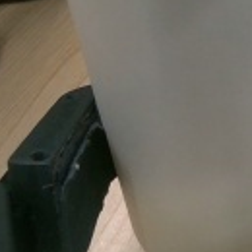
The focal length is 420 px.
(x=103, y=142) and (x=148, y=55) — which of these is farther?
(x=103, y=142)

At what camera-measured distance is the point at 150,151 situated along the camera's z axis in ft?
0.229

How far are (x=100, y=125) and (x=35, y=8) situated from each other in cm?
15.4

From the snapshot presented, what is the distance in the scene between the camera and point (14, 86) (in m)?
0.201

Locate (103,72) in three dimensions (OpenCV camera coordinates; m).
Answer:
(-0.003, -0.008, 0.064)

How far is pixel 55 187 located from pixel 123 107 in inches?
0.69

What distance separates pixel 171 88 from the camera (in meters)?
0.056

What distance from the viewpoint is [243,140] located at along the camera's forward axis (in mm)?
60

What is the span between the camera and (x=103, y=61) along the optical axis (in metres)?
0.061

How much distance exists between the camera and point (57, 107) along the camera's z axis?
0.090 m

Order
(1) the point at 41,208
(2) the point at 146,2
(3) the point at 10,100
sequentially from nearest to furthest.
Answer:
(2) the point at 146,2 → (1) the point at 41,208 → (3) the point at 10,100

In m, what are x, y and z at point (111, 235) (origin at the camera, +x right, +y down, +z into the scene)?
(-0.005, 0.041, 0.166)

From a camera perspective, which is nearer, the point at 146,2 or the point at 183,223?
the point at 146,2

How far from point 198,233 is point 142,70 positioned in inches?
1.51

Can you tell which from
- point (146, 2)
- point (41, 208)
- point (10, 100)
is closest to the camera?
point (146, 2)

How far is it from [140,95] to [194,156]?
0.013 metres

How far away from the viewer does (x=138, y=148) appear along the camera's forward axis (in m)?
0.071

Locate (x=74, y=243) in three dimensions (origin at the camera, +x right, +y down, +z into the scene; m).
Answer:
(-0.009, 0.020, 0.077)

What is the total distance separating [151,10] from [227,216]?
0.137 feet

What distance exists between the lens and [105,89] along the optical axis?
67mm

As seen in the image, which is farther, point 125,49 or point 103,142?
point 103,142

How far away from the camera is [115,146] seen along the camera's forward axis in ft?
0.260

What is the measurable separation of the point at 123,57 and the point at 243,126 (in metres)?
0.019
